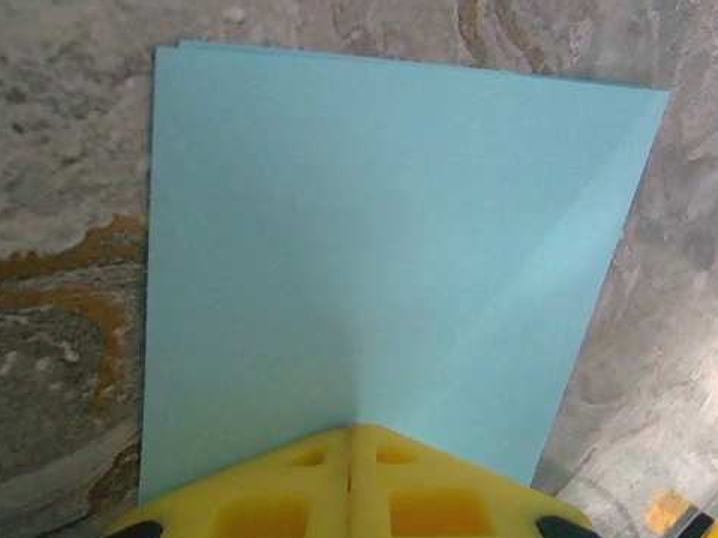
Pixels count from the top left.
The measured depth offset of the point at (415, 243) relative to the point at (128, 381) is two centimetres.
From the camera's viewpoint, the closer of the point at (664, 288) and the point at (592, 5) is the point at (592, 5).
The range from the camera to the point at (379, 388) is nine centimetres.
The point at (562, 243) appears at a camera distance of eleven centimetres.
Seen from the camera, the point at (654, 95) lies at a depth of eleven centimetres.
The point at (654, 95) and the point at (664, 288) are eight centimetres apart.
